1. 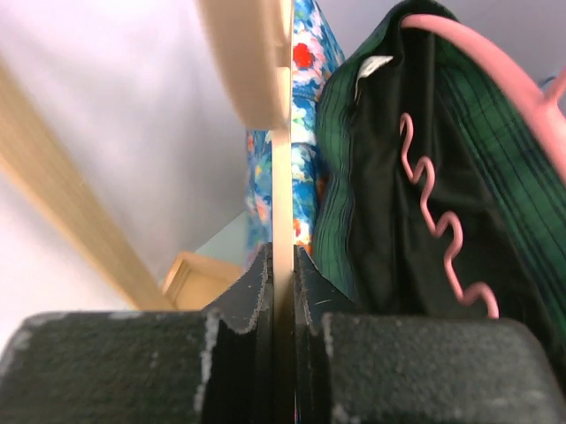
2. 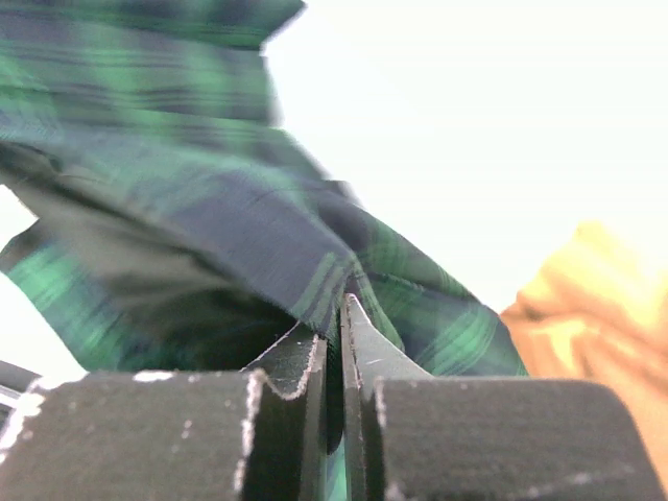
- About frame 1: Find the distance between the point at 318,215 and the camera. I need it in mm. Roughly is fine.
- 224 mm
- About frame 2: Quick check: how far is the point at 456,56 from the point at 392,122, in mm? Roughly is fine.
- 108 mm
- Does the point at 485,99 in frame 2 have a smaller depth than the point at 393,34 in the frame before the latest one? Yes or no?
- no
